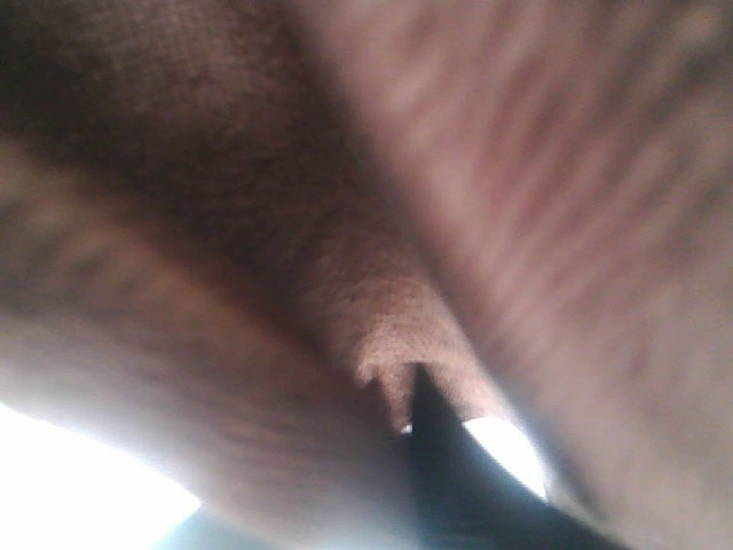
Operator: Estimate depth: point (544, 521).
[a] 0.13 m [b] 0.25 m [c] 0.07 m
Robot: c
